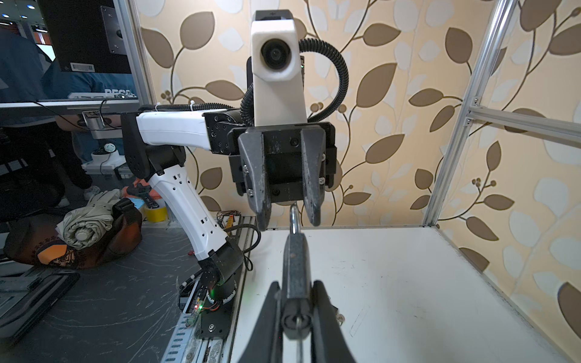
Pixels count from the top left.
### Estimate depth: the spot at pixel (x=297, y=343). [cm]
Approximately 6.1 cm.

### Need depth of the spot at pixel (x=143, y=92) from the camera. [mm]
594 mm.

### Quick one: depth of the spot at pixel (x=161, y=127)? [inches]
I'd say 13.4 in.

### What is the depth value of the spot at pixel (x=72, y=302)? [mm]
488 mm.

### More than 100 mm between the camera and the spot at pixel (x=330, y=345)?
no

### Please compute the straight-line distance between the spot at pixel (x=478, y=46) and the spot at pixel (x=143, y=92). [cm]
It comes to 102.1 cm.

